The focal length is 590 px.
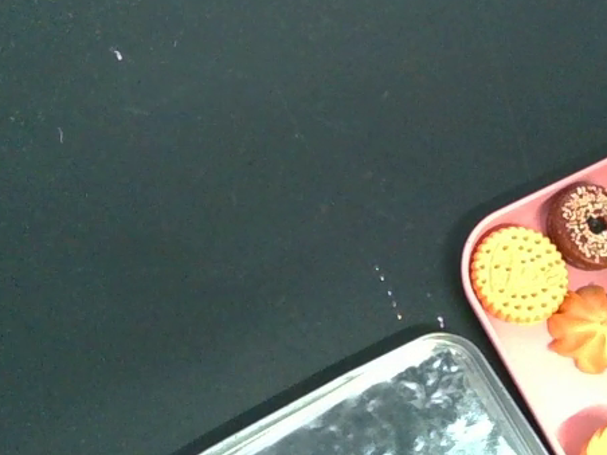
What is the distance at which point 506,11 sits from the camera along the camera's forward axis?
0.339 meters

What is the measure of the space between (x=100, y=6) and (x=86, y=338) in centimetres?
18.9

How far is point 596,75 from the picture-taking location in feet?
1.052

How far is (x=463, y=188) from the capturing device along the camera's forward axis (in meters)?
0.303

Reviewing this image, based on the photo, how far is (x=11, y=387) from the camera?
286 mm

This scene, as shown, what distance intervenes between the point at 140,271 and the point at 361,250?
4.26 inches

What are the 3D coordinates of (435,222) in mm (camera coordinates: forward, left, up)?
(298, -69, 3)

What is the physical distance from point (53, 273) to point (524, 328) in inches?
9.05

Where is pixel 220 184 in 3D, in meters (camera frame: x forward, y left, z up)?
(0.313, 0.041, 0.022)

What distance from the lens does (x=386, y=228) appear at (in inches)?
11.75

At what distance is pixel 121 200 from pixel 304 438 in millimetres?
149

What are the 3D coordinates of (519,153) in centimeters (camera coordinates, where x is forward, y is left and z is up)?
(30.7, -11.8, 4.1)

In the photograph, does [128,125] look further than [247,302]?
Yes

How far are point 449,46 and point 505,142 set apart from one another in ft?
0.225

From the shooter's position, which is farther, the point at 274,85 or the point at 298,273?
the point at 274,85

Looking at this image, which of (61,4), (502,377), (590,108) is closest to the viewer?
(502,377)

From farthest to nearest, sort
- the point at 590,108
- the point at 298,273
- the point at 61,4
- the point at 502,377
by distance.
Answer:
the point at 61,4
the point at 590,108
the point at 298,273
the point at 502,377

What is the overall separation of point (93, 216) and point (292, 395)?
5.27 inches

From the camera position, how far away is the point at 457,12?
1.117ft

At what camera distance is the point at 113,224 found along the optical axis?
1.015 ft

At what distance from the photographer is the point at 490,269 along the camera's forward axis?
273mm

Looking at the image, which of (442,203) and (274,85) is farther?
(274,85)

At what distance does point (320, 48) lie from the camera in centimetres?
33.7
